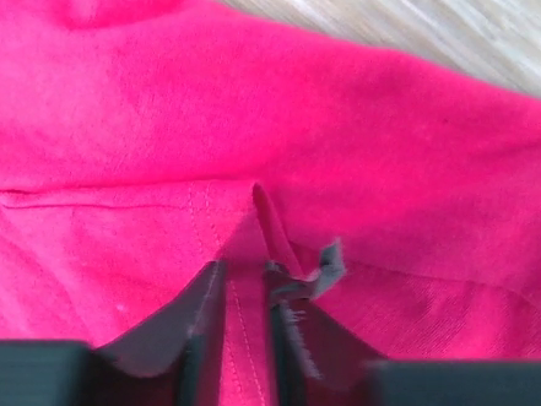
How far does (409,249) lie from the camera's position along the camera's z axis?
0.148m

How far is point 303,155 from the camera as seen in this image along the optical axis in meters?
0.146

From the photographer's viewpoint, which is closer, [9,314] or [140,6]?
[140,6]

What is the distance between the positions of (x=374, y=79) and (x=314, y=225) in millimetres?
47

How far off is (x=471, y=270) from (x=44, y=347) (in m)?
0.139

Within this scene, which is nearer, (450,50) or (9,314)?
(450,50)

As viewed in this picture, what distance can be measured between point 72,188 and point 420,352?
124 millimetres

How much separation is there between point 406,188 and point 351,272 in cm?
3.1

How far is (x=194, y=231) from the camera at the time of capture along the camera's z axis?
0.480 feet

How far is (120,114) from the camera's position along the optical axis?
149mm

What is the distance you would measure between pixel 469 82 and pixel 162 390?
12.5 centimetres

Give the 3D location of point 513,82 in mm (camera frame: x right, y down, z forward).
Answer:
(73, -36, 147)

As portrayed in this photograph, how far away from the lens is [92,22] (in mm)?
139

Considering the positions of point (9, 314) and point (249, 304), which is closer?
point (249, 304)

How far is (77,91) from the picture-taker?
149 mm

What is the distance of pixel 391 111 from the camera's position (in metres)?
0.142

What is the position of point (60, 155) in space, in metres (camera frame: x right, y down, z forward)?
(-0.069, -0.016, 0.155)

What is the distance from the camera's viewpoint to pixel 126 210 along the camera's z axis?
0.149 m

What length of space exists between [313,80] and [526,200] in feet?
0.236

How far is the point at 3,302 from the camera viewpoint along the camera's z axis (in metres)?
0.172

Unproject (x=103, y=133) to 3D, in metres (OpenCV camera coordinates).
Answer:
(-0.053, -0.022, 0.151)
